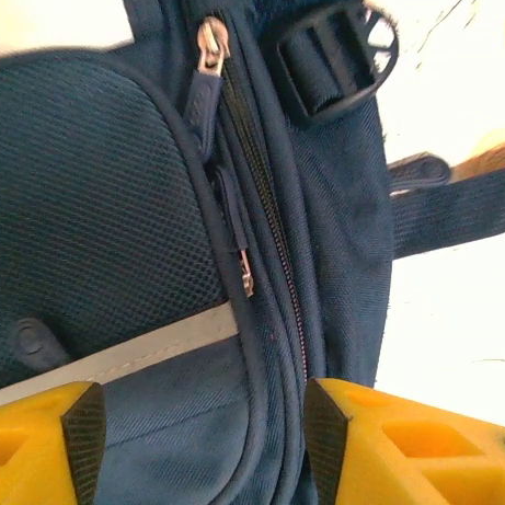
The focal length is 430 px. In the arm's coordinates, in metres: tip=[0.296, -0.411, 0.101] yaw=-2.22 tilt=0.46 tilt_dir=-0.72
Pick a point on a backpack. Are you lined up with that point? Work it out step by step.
Backpack: pixel (119, 219)
Spot straight below the gripper: (201, 362)
Gap right in the image ≈ -0.023 m
Gap up in the image ≈ 0.042 m
Image right, in the arm's axes = (cos(yaw), sin(yaw)) = (cos(-2.22), sin(-2.22)) = (-0.605, -0.797)
Image up, in the arm's axes = (-sin(yaw), cos(yaw)) = (0.797, -0.605)
Move = gap right * image right + gap up * image up = -0.023 * (-0.605, -0.797) + 0.042 * (0.797, -0.605) = (0.047, -0.007) m
Target = tip + move = (0.296, -0.411) + (0.047, -0.007) = (0.343, -0.418) m
Distance to move = sqrt(0.047^2 + (-0.007)^2) = 0.048 m
Lined up (within 0.02 m)? 0.048 >= 0.02, so no
